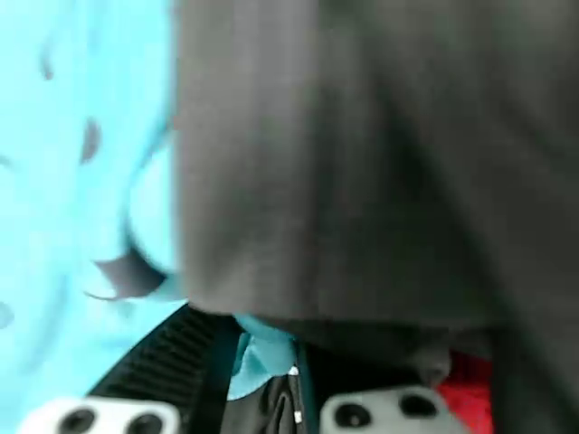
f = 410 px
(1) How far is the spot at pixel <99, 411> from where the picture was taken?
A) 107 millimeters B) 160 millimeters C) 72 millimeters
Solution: C) 72 millimeters
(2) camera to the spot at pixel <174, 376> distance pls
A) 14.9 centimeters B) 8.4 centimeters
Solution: B) 8.4 centimeters
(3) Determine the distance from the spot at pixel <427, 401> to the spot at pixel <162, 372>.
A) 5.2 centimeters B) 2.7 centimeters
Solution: A) 5.2 centimeters
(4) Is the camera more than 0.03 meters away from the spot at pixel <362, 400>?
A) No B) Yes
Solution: B) Yes
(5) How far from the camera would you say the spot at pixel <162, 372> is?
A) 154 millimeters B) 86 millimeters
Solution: B) 86 millimeters
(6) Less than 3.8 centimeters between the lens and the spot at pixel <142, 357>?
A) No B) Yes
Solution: A) No
